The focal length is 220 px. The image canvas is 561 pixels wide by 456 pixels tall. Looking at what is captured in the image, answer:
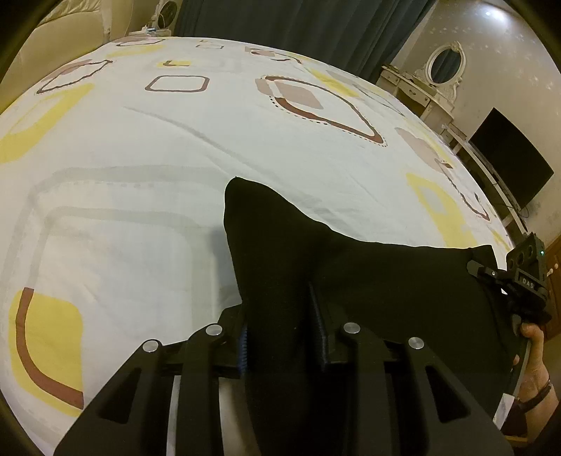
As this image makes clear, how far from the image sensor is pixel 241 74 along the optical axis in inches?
14.10

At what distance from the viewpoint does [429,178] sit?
36.2 cm

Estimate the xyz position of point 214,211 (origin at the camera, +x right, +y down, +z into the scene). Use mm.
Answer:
(-49, -16, 149)

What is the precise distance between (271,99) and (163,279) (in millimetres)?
322

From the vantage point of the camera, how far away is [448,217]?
0.294 meters

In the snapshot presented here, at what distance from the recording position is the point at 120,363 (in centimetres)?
7.4

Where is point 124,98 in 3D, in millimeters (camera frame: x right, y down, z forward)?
(-234, -202, 205)

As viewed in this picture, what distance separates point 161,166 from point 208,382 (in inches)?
6.64

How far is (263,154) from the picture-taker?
0.207 metres

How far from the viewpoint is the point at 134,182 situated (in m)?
0.139

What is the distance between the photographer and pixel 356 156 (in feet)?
0.899

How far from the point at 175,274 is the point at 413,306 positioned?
174 mm

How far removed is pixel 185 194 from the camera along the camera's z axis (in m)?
0.149

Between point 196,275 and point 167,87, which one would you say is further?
point 167,87

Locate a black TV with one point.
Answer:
(508,161)

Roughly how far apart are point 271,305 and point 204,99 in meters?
0.288

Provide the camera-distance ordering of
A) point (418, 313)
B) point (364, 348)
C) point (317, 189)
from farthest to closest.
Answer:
1. point (317, 189)
2. point (418, 313)
3. point (364, 348)

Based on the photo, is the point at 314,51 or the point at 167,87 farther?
the point at 314,51
